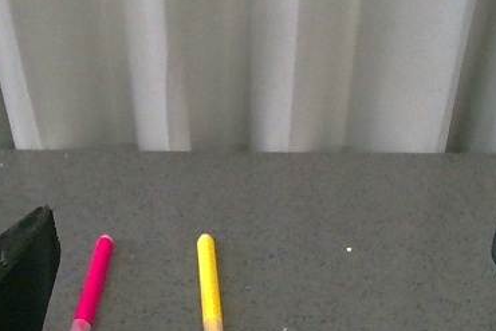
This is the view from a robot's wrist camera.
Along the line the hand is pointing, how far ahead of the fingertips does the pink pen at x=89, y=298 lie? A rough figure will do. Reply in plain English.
Counting only the direction the gripper points, the pink pen at x=89, y=298 is ahead of the jaw tips by 0.23 meters.
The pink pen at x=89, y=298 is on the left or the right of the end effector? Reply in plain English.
From the hand's current position, the pink pen at x=89, y=298 is to the left.
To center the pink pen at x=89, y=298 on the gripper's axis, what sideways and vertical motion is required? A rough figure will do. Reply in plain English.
The sideways and vertical offset from the gripper's axis to the pink pen at x=89, y=298 is 0.12 meters to the left and 0.29 meters down.
